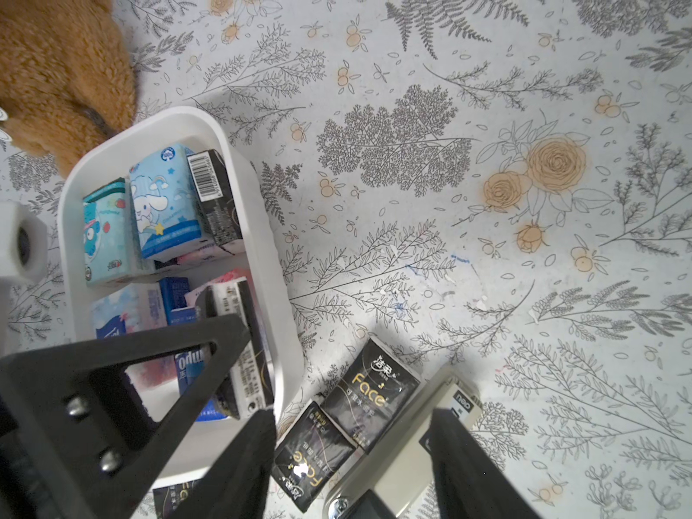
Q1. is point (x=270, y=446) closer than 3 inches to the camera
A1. no

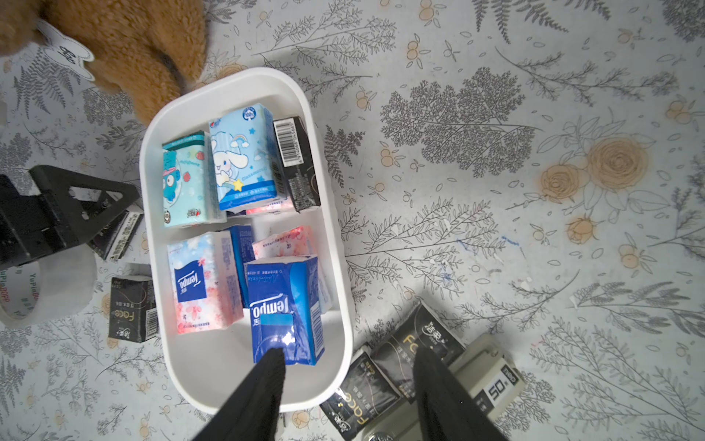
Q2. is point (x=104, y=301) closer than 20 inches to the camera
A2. yes

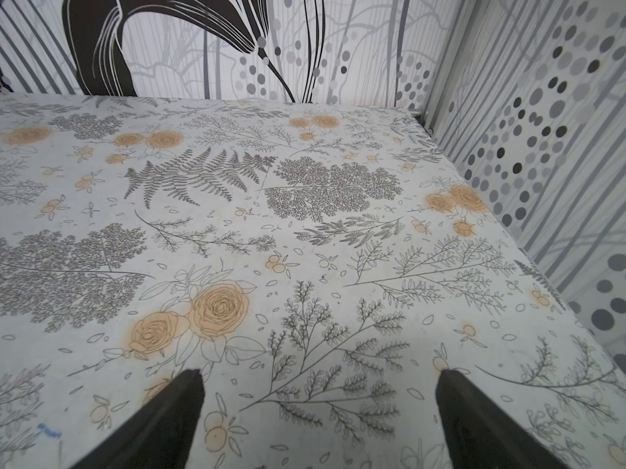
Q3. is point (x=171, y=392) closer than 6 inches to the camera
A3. yes

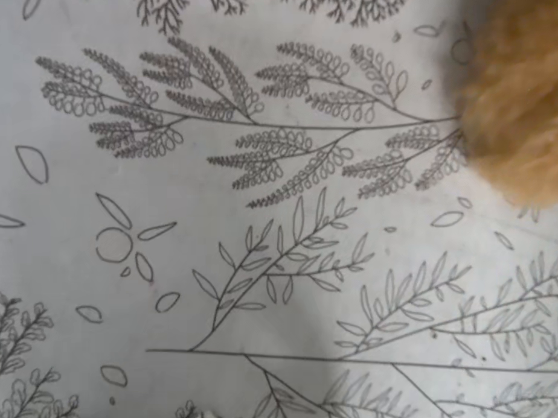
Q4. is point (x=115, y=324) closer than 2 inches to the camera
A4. no

